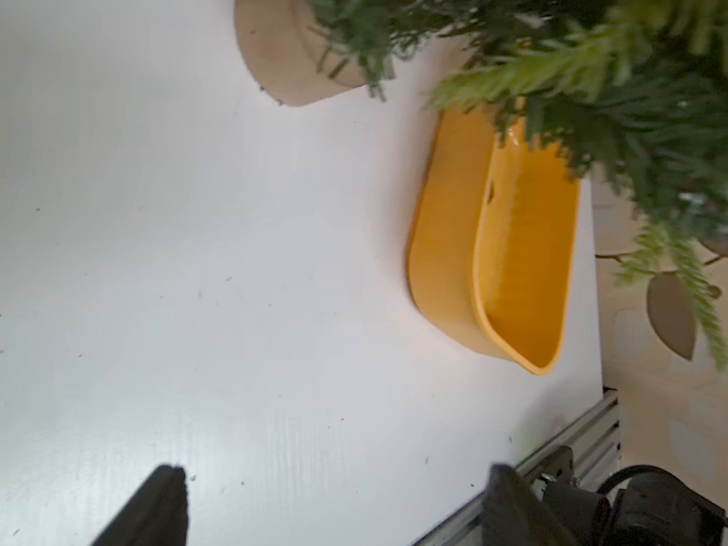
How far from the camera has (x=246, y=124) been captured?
0.26 m

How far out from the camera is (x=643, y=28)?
11.3cm

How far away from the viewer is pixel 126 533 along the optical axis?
0.256 ft

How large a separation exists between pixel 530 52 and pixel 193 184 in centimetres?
17.9

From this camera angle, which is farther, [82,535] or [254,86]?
[254,86]

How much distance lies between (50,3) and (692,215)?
9.50 inches

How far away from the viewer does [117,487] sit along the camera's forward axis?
0.723ft

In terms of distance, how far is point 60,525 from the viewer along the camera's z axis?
203 mm

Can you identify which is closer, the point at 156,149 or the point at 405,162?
the point at 156,149

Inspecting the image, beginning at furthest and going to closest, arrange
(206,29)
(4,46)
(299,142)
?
(299,142)
(206,29)
(4,46)

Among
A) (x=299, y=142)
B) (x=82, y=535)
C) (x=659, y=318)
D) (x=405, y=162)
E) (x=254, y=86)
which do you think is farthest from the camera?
(x=659, y=318)

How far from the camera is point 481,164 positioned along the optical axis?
34.4cm

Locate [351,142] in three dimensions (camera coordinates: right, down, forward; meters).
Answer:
(-0.009, -0.084, 0.327)

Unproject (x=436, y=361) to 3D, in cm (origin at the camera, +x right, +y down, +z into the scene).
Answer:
(5.6, 6.4, 40.9)

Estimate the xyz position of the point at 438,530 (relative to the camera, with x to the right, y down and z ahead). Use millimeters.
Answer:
(56, 184, 413)

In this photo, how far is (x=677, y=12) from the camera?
0.11 meters

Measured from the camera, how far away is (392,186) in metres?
0.36

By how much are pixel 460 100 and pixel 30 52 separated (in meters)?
0.18

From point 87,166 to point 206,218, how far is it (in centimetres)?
6.1

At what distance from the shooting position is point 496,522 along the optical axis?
0.09 meters

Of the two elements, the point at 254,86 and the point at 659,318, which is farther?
the point at 659,318

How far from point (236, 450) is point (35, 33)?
0.674 feet

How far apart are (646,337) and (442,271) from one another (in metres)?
0.53
